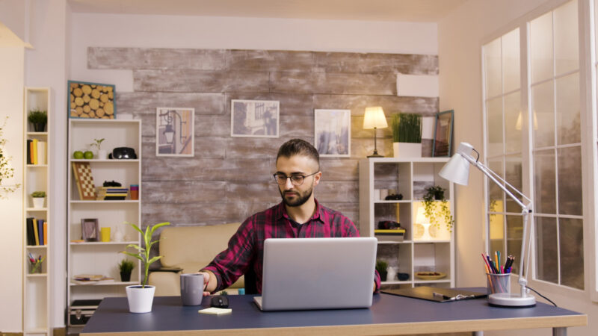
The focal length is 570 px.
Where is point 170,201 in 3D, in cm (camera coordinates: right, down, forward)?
(-122, 31, 541)

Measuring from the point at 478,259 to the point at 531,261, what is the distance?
86 centimetres

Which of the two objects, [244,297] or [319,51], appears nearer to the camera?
[244,297]

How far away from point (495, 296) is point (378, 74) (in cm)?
387

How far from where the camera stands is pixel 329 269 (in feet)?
6.55

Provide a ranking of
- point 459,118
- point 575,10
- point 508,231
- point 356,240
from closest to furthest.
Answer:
1. point 356,240
2. point 575,10
3. point 508,231
4. point 459,118

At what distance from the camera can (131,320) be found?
1892mm

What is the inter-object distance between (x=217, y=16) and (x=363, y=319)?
14.1 ft

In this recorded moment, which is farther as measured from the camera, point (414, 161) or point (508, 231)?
point (414, 161)

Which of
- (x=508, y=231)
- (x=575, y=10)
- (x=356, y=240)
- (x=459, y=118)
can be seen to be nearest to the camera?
(x=356, y=240)

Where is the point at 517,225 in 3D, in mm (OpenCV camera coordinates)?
(1690, 448, 4426)

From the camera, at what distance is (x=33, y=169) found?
4.98 meters

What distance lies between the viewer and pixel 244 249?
2594mm

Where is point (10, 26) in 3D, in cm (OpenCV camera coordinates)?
(-221, -109, 440)

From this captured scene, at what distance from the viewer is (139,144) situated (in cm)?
512

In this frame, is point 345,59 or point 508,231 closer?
point 508,231

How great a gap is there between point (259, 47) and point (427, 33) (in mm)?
1735

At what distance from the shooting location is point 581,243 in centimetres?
366

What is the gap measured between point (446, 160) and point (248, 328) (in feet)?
13.1

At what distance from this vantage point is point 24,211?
15.7 feet

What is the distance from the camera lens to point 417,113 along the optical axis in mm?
5781

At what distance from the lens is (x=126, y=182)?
17.6 feet

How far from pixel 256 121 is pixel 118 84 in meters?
1.33
